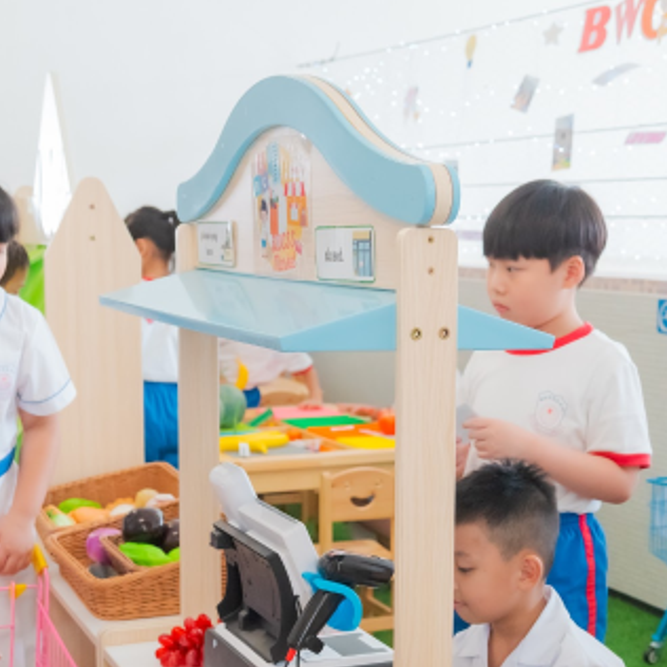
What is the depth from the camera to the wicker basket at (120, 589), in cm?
256.4
